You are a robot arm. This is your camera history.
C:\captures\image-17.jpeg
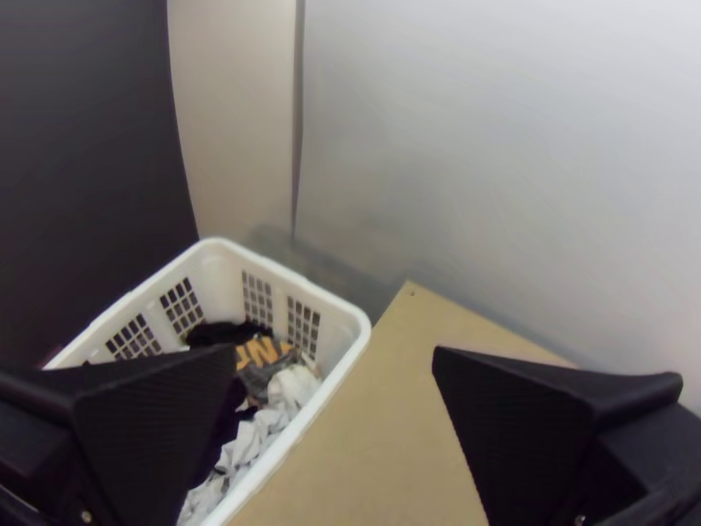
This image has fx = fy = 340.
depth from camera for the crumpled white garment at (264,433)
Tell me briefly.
0.495 metres.
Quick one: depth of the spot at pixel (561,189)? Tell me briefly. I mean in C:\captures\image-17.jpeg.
About 0.498 metres from the camera.
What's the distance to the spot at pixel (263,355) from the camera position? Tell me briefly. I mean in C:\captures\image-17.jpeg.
Depth: 0.652 metres.
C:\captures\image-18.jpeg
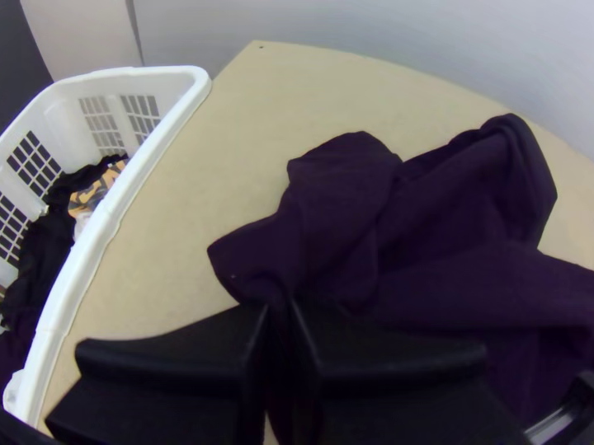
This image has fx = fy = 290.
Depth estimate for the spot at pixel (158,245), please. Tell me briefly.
Depth: 0.192 metres.
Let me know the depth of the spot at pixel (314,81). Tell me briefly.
Maybe 0.312 metres.
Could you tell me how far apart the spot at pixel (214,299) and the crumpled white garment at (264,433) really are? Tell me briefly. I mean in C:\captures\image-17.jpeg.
Somewhere around 0.333 metres.
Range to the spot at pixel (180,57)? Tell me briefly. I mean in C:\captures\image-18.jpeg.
Close to 0.557 metres.
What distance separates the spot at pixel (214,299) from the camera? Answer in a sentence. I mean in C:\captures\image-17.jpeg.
I'd say 0.703 metres.
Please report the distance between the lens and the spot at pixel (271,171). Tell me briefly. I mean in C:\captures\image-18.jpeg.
About 0.232 metres.
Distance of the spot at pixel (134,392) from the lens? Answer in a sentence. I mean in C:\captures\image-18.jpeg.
I'd say 0.036 metres.
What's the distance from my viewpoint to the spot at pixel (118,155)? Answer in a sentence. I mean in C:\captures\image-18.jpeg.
That's 0.461 metres.
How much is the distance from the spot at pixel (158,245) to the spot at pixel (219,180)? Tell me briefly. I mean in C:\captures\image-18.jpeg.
Around 0.073 metres, point to point.
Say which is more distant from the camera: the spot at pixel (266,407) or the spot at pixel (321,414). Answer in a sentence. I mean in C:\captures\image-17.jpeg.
The spot at pixel (266,407) is deeper.
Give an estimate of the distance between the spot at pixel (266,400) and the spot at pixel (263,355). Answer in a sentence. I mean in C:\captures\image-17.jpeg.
It's about 0.096 metres.
